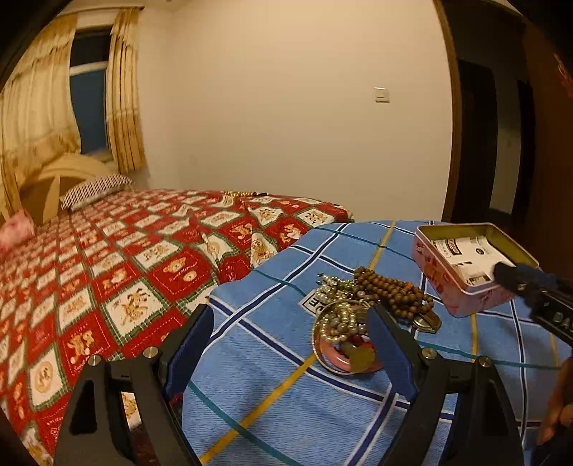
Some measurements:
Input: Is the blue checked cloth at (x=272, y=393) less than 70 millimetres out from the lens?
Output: nope
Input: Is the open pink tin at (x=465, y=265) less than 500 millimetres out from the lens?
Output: yep
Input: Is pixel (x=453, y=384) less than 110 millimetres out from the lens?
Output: yep
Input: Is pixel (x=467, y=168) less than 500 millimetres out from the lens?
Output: nope
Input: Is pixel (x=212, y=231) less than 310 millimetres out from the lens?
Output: nope
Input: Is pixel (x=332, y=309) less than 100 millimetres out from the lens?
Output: nope
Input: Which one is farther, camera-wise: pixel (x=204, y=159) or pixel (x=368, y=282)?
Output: pixel (x=204, y=159)
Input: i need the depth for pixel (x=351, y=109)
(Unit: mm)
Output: about 1096 millimetres
